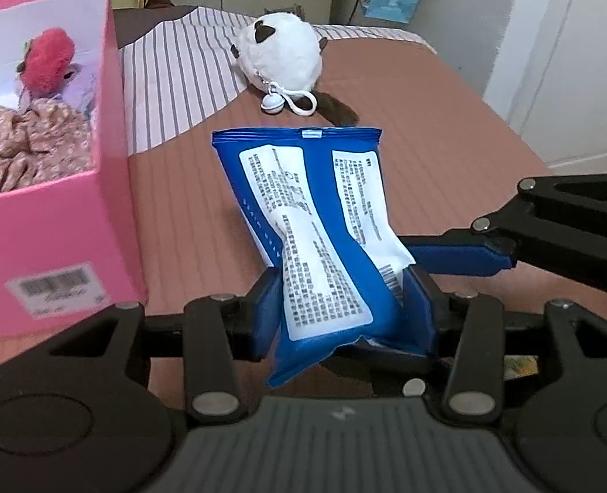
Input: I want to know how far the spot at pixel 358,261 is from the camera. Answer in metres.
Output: I'd estimate 0.165 metres.
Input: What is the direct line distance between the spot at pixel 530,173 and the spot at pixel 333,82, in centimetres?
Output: Somewhere around 21.4 centimetres.
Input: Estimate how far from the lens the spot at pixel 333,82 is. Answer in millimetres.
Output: 418 millimetres from the camera.
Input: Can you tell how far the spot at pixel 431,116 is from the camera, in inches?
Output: Around 15.6 inches.
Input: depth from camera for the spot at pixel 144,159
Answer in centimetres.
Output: Somewhere near 32.9 centimetres.
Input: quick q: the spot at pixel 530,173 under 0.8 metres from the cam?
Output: Yes.
